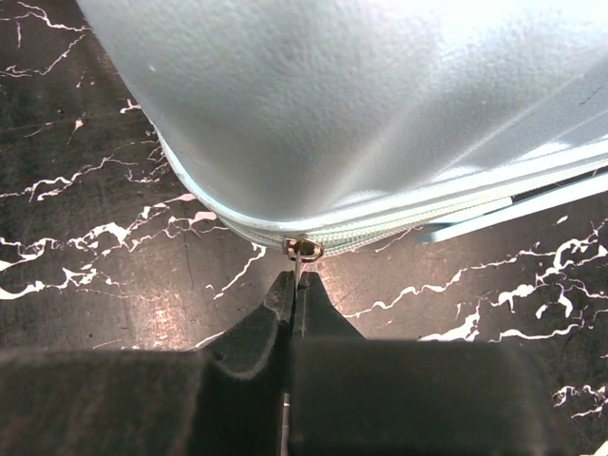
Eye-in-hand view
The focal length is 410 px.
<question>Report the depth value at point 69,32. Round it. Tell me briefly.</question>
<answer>11 in or so.</answer>
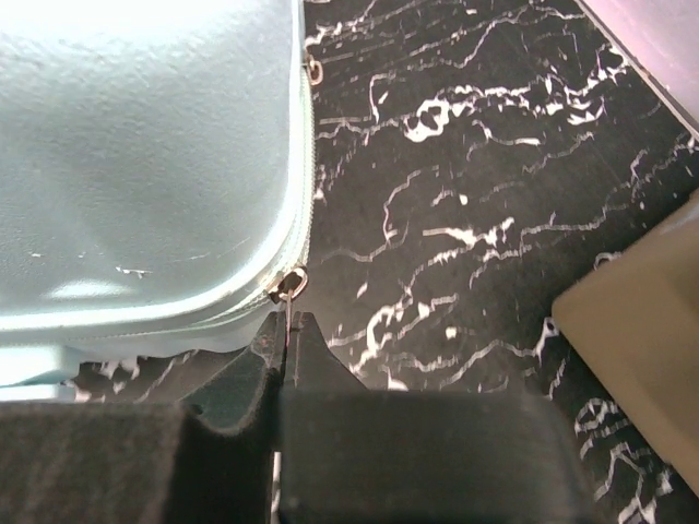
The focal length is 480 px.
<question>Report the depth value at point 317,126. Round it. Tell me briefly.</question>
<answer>12 in or so.</answer>
